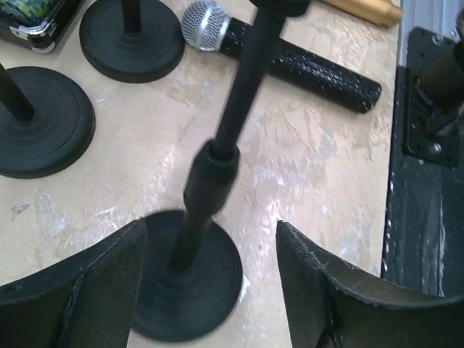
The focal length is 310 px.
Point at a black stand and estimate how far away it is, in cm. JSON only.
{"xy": [131, 41], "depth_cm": 32.1}
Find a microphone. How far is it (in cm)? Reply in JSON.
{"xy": [214, 32], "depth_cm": 32.0}
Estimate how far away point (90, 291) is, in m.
0.085
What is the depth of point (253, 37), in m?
0.103
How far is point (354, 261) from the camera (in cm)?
31.6
